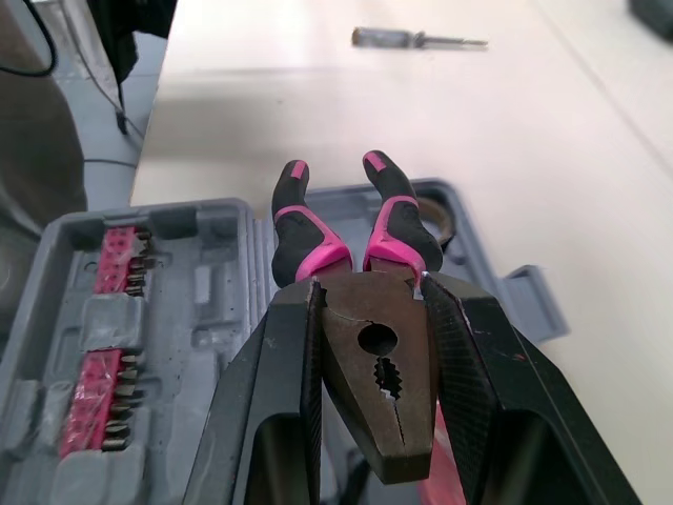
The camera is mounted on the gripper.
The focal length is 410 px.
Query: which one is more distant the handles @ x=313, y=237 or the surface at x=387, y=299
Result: the handles @ x=313, y=237
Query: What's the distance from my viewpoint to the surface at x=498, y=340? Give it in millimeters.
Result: 67mm
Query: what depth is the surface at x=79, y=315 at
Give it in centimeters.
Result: 22.1cm
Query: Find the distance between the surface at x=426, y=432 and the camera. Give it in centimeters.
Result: 7.2cm
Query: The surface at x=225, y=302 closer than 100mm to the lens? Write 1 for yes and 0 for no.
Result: 0
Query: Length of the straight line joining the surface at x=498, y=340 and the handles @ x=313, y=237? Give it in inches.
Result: 2.4in
